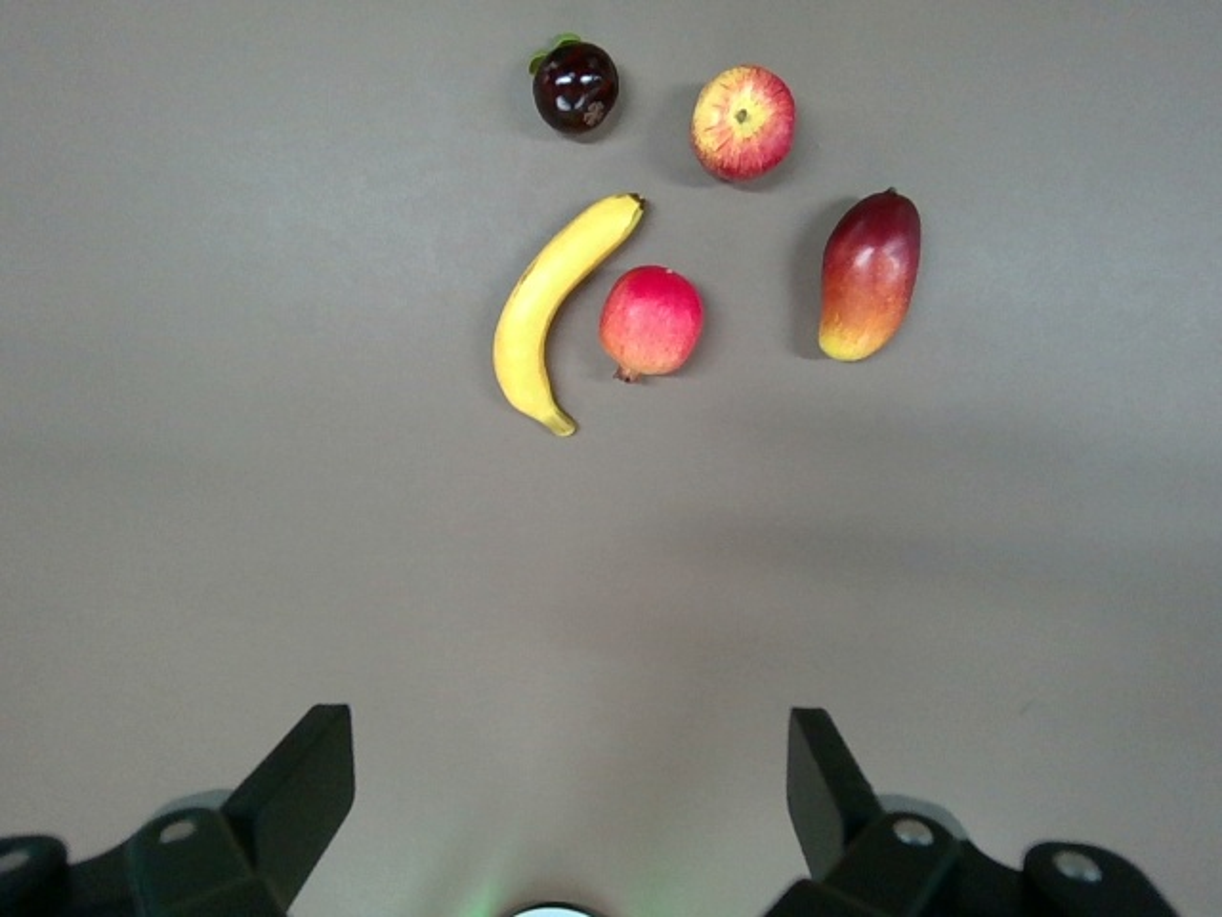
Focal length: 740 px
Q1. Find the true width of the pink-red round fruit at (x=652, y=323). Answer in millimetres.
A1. ~73 millimetres

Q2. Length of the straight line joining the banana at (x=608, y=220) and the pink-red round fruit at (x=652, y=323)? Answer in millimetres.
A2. ~89 millimetres

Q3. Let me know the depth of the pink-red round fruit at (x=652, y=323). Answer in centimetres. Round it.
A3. ~52 centimetres

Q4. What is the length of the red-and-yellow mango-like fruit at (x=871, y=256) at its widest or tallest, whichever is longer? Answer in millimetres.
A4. ~114 millimetres

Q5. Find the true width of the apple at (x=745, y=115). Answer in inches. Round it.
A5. ~3 inches

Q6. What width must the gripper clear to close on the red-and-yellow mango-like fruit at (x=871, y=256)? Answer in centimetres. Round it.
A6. ~6 centimetres

